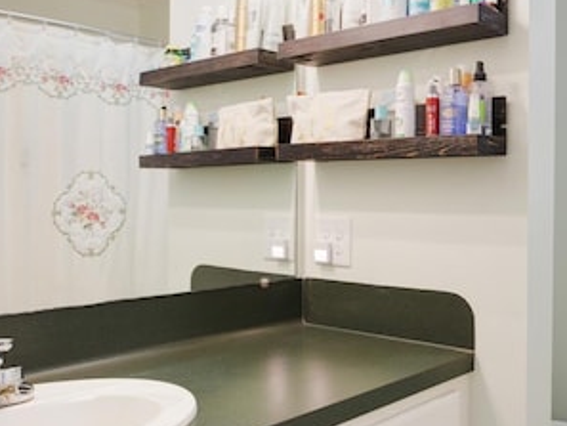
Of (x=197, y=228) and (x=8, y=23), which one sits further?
(x=197, y=228)

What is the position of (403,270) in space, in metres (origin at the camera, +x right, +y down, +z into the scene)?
(0.30, 0.14, 1.53)

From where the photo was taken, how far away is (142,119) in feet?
5.21

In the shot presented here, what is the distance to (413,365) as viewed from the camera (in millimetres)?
1290

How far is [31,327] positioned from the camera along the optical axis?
4.38 feet

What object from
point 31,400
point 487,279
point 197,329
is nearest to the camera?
point 31,400

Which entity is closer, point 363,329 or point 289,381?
point 289,381

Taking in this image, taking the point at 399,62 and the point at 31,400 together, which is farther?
the point at 399,62

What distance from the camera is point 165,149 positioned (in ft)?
5.34

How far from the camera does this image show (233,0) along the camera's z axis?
1720 mm

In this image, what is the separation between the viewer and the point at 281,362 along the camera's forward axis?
53.9 inches

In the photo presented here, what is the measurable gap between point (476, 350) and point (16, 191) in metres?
1.01

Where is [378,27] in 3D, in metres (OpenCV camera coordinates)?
(0.22, -0.41, 1.42)

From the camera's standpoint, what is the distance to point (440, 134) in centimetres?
133

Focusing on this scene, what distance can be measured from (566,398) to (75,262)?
1.94 meters

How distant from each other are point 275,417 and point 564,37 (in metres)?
2.07

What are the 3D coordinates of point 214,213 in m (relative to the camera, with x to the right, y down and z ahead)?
(-0.17, 0.00, 1.73)

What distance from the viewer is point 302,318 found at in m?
1.79

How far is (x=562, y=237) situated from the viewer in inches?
94.6

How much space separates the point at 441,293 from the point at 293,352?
0.37 meters

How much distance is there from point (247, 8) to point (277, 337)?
85 centimetres

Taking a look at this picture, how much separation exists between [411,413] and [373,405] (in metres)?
0.14

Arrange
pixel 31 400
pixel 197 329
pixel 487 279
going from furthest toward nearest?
pixel 197 329, pixel 487 279, pixel 31 400
